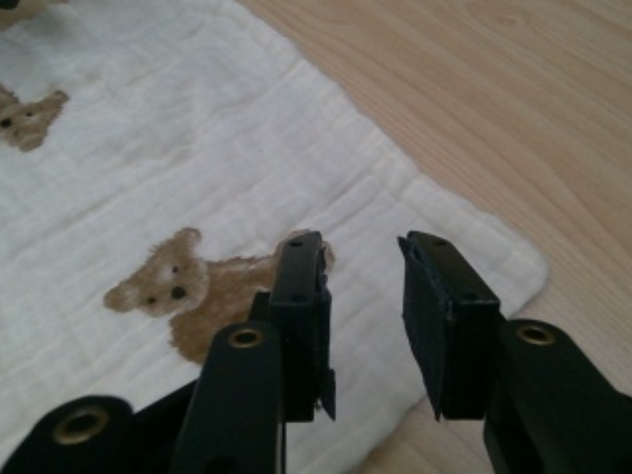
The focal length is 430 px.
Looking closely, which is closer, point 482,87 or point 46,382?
point 46,382

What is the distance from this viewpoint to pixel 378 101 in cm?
19.6

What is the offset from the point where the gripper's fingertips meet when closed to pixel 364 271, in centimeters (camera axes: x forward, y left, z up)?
(4.4, -0.6, -0.6)

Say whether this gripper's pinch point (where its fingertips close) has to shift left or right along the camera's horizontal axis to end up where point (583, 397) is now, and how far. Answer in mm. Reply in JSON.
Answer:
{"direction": "right", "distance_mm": 23}

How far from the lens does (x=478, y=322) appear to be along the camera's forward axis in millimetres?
69

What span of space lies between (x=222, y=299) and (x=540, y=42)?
0.197 meters

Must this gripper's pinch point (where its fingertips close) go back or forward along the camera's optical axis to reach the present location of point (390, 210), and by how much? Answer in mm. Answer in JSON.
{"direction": "forward", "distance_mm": 56}

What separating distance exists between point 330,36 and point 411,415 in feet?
0.597

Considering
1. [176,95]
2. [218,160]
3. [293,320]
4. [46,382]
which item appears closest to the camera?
[293,320]

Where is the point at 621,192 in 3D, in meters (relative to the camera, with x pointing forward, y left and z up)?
(0.168, -0.123, 0.018)

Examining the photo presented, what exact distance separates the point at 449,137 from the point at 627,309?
3.69 inches

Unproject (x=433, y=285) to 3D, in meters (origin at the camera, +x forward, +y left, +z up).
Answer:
(0.078, -0.022, -0.009)

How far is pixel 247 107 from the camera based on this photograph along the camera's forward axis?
0.198 meters

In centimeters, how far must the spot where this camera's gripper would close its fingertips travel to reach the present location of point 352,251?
4.8

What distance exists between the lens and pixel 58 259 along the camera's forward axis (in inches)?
6.45

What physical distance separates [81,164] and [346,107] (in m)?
0.118

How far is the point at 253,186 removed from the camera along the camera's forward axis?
17.7 centimetres

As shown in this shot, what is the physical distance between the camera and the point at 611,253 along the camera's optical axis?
156 mm

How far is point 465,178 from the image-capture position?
17.4 cm

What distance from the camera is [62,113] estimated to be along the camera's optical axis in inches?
7.93

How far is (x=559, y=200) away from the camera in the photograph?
0.167m

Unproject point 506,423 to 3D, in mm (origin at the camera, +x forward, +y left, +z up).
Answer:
(66, -30, -29)

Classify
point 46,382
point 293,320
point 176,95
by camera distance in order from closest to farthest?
1. point 293,320
2. point 46,382
3. point 176,95

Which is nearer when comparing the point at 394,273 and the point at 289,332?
the point at 289,332

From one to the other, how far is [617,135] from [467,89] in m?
0.067

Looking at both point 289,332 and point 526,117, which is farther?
point 526,117

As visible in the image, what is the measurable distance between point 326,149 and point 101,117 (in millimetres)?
106
